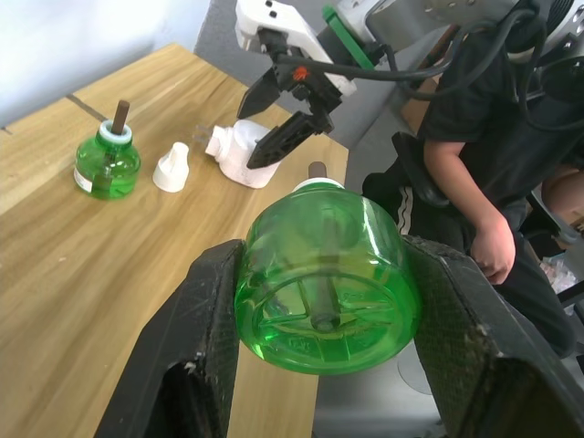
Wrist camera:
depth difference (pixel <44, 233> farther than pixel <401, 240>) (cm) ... 14
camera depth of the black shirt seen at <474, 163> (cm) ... 83
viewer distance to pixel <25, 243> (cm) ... 22
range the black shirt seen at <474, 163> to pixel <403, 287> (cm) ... 87
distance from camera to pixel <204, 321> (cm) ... 6
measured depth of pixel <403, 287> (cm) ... 8
